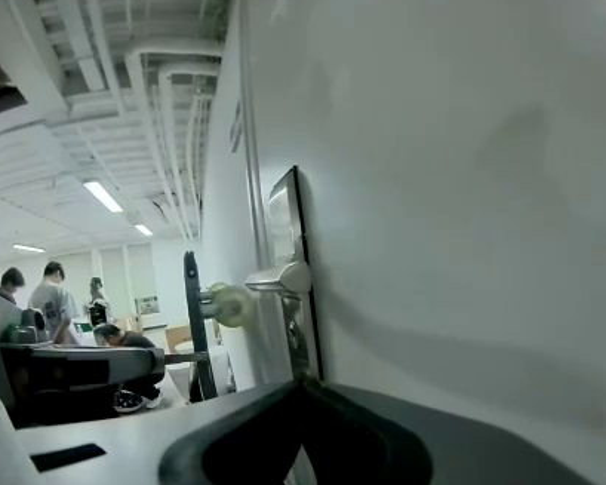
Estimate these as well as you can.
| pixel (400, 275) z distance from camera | 138 mm |
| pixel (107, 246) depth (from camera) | 4184 mm |
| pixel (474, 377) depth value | 88 mm |
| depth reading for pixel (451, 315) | 105 mm |
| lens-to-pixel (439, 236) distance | 111 mm |
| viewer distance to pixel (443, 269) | 110 mm |
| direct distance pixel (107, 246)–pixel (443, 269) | 6095 mm |
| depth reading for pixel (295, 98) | 246 mm |
